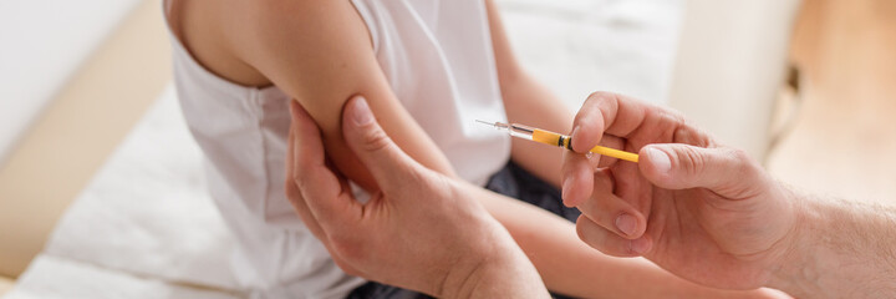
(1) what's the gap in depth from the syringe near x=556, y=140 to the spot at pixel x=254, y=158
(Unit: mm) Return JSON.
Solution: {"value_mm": 180}
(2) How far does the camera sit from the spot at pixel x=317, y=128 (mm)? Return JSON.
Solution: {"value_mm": 799}
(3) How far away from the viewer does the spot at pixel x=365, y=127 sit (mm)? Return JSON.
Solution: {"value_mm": 781}
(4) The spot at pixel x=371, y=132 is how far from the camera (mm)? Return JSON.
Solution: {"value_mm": 785}
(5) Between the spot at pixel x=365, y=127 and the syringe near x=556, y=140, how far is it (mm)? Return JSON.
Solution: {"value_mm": 147}
